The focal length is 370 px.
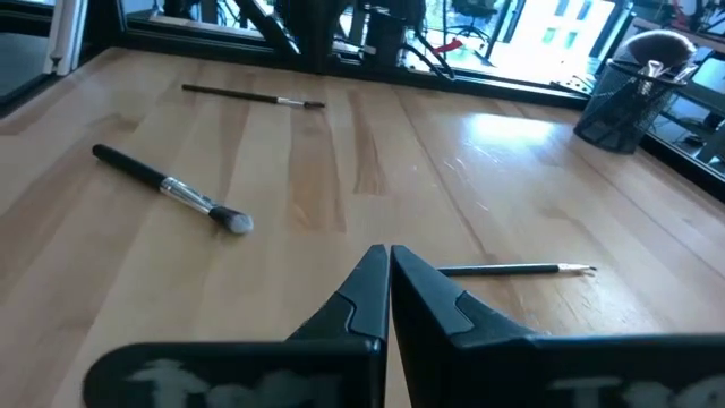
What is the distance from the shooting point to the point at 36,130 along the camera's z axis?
0.289 metres

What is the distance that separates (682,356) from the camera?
0.114ft

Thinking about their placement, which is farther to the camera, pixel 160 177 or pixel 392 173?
pixel 392 173

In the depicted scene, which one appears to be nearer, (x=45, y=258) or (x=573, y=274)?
(x=45, y=258)

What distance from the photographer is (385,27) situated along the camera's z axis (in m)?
0.503

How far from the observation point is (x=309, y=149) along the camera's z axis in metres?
0.346

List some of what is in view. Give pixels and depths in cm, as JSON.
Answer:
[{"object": "cup", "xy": [625, 108], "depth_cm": 47.3}]

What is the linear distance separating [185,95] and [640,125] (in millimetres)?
559

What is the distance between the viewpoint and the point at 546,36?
13.842 ft

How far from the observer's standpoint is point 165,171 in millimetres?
279

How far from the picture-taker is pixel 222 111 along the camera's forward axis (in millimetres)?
375

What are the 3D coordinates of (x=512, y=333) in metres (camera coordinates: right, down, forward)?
(0.024, 0.021, 0.059)

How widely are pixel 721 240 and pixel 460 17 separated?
4543 mm

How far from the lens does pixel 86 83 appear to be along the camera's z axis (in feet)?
1.213

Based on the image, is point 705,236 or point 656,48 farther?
point 656,48

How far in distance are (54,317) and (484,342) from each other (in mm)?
206

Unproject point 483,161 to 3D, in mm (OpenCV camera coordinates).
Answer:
(131, -44, 393)

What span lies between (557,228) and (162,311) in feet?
0.990
